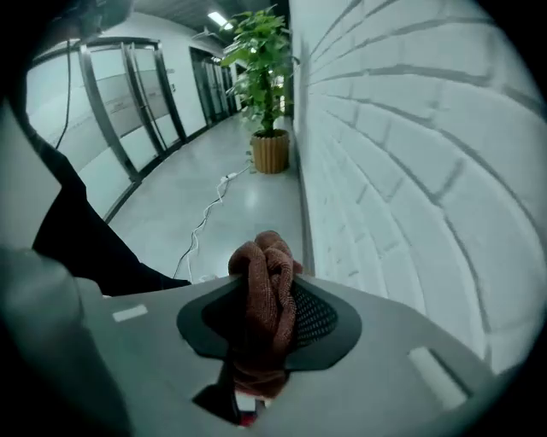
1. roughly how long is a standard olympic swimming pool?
50 metres
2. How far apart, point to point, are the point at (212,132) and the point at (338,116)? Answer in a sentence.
The actual distance between the point at (212,132) and the point at (338,116) is close to 355.3 cm.
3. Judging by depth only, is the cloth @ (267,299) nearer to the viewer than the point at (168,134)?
yes
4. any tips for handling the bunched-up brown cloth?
grip it firmly around a thick fold and lift slowly so it doesn't slip or snag.
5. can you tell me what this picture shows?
it's a fisheye view of an indoor hallway with a white brick wall, glass doors, a potted plant and a white cable on the floor, with a brown cloth at the gripper up front.
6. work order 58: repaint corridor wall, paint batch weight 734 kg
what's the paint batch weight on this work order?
734 kg
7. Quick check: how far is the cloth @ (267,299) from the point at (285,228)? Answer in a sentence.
As the crow flies, the cloth @ (267,299) to the point at (285,228) is 76.8 cm.
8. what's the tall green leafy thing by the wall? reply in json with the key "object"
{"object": "potted plant"}
